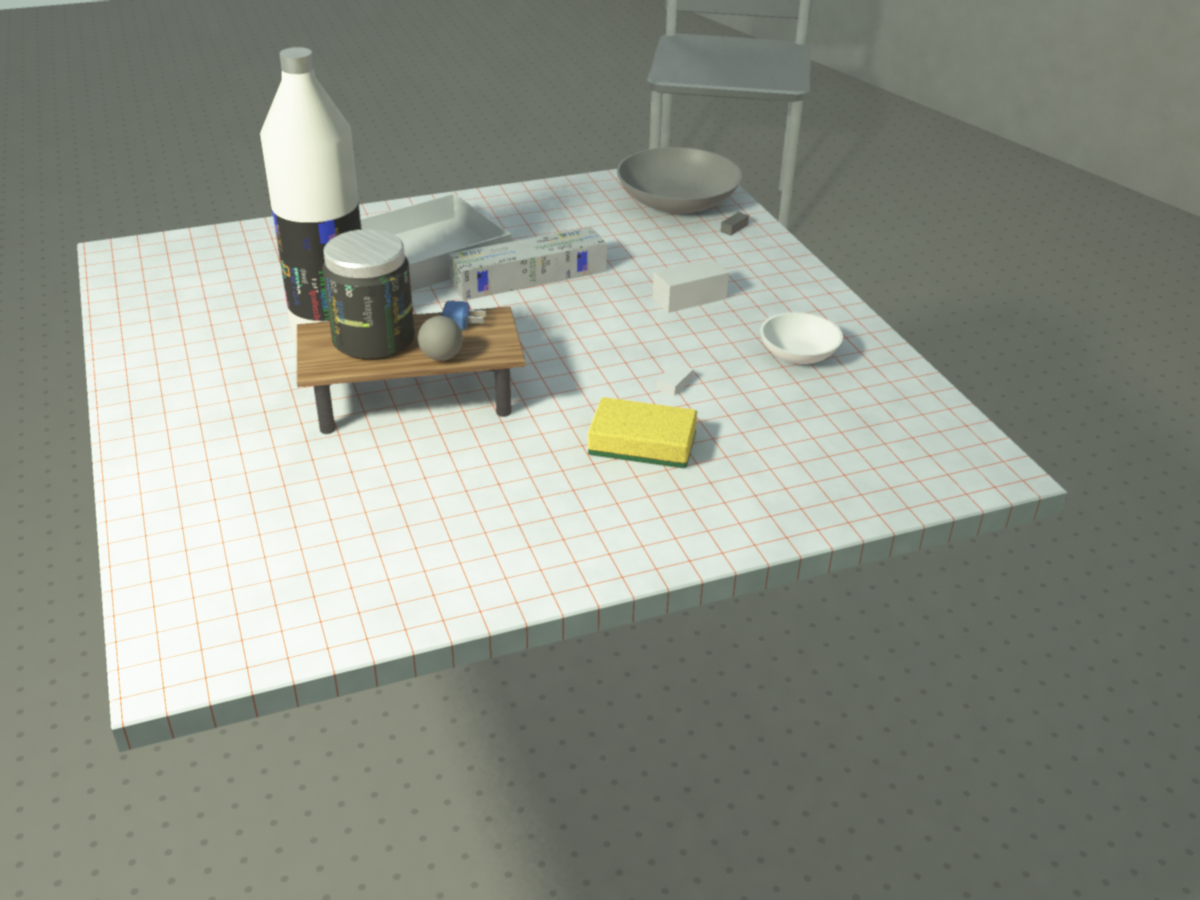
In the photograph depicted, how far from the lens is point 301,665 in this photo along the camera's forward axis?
3.167 ft

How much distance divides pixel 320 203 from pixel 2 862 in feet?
4.16

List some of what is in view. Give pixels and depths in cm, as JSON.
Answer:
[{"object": "jar", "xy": [368, 294], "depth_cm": 114.6}, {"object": "bottle", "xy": [307, 183], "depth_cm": 121.1}]

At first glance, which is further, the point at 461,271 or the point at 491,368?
the point at 461,271

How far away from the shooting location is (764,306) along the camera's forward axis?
1426 millimetres

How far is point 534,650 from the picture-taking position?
7.418ft

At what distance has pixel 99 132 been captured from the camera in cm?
412.8

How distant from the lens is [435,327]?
3.837 feet

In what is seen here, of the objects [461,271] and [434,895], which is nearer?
[461,271]

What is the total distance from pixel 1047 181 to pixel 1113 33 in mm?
472

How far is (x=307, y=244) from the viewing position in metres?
1.25

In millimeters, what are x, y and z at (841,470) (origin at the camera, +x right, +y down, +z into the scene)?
(231, 20, 1179)

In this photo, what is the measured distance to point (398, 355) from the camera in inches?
47.37

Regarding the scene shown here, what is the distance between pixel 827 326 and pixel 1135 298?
92.60 inches

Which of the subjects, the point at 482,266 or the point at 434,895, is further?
the point at 434,895

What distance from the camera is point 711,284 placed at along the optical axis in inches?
55.71

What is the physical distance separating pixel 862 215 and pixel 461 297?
2550mm

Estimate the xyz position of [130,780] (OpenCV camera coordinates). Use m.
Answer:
(-0.767, 0.540, 2.012)
